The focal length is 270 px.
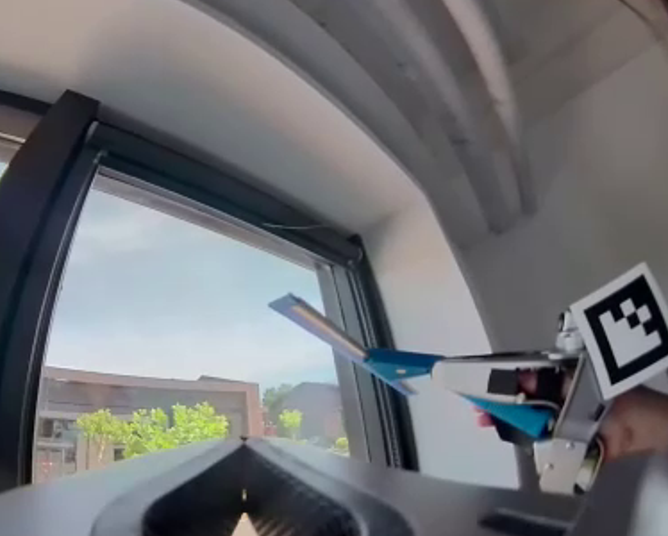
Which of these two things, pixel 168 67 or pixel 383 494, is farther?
pixel 168 67

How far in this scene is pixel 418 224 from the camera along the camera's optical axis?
85.8 cm

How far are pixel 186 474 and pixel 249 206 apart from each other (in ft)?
1.927

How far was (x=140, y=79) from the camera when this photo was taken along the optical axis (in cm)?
36.8

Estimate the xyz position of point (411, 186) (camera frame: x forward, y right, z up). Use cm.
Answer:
(83.1, 23.6, 24.1)

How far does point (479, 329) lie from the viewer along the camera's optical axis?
2.211 ft

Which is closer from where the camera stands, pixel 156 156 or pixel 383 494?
pixel 383 494

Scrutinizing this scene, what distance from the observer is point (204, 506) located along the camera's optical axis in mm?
57

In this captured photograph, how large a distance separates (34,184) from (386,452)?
913 millimetres

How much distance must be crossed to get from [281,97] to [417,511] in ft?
2.028

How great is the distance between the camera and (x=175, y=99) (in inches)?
16.94

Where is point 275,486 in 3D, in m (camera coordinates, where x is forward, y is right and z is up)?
(0.070, -0.015, -0.071)

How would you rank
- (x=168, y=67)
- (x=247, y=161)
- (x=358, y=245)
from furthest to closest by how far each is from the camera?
1. (x=358, y=245)
2. (x=247, y=161)
3. (x=168, y=67)

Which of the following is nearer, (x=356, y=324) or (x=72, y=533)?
(x=72, y=533)

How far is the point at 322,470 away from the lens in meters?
0.071

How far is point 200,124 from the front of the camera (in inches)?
19.40

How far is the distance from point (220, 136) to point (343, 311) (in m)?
0.587

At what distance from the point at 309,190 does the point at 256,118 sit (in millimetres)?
256

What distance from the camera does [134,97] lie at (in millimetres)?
389

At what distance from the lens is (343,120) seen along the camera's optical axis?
1.938 ft

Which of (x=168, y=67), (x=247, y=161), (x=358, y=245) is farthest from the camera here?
(x=358, y=245)

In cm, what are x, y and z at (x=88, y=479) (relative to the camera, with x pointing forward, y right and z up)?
(3.9, -6.4, -5.9)
